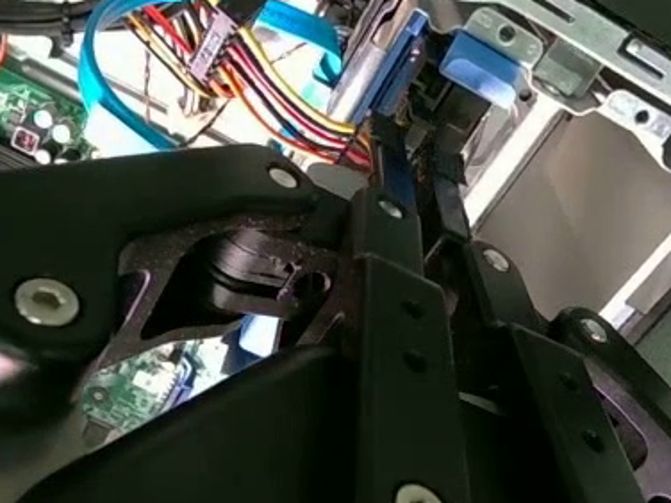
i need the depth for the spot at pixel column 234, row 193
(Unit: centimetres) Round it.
10 centimetres.
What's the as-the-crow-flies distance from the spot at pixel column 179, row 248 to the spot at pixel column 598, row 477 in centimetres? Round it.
6 centimetres.
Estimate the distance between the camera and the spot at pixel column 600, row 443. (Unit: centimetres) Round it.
9 centimetres.
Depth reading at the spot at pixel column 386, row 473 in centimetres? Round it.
7 centimetres.
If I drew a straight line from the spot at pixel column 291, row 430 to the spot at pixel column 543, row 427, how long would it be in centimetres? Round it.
3 centimetres.
